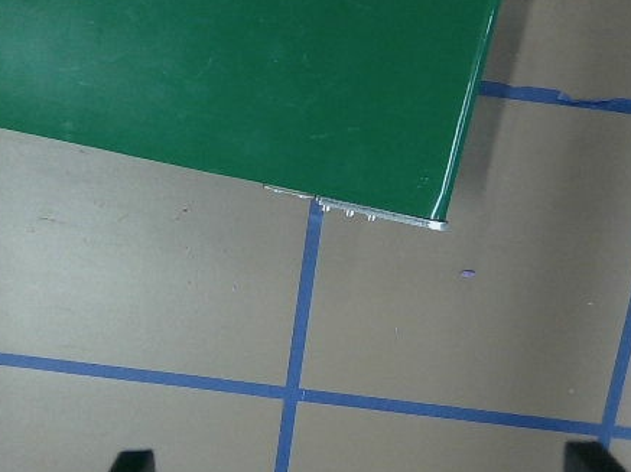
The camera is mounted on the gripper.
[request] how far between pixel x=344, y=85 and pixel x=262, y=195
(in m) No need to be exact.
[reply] 0.12
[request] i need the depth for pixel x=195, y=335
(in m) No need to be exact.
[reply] 0.50
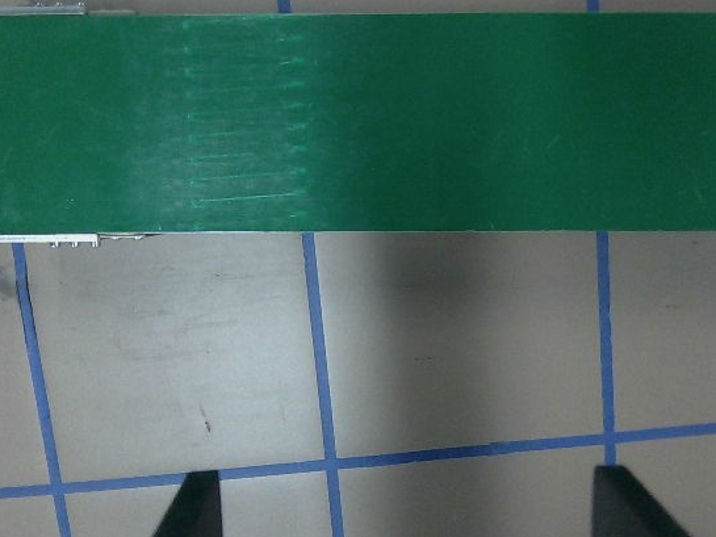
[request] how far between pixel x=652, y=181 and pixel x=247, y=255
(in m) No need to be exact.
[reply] 0.31
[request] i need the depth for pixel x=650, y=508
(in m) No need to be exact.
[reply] 0.12
